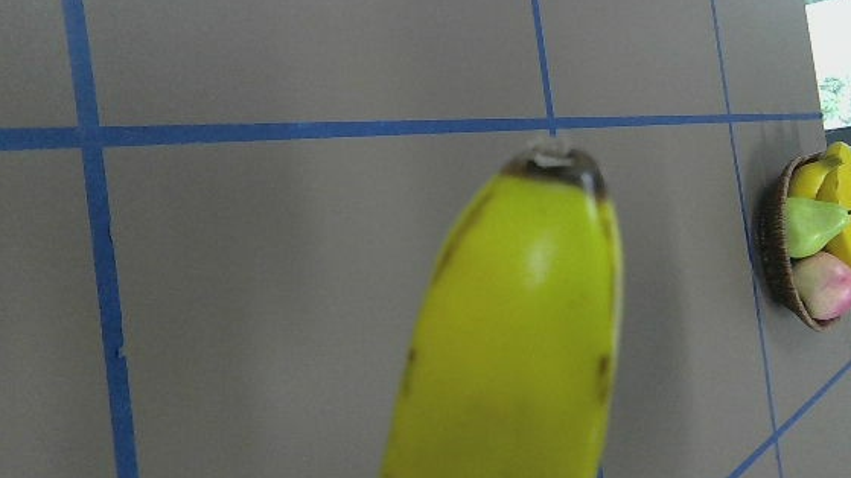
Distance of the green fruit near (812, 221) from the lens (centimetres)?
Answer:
Roughly 86.6 cm.
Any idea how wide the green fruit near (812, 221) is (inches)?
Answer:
Roughly 2.7 in.
